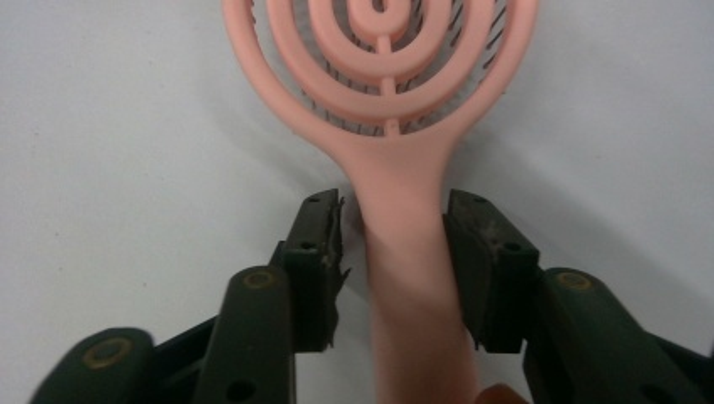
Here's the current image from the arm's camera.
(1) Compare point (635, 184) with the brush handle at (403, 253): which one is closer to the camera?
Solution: The brush handle at (403, 253)
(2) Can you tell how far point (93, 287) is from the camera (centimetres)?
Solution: 11.0 cm
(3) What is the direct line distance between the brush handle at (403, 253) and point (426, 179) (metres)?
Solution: 0.018 m
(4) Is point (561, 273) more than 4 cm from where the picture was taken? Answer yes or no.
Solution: Yes
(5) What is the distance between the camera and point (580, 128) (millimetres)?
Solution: 113 mm
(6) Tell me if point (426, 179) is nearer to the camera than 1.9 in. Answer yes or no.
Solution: No
